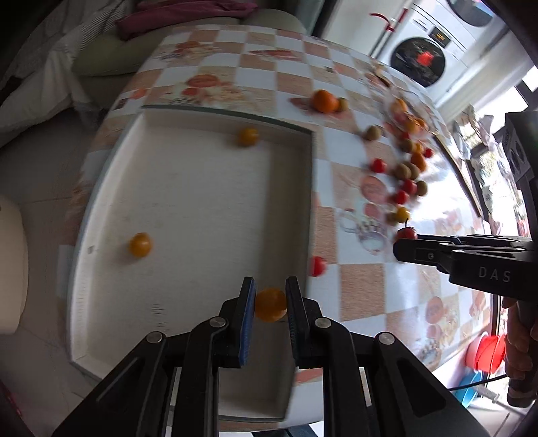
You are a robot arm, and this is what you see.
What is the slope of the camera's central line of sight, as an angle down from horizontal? around 69°
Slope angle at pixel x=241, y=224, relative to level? around 2°
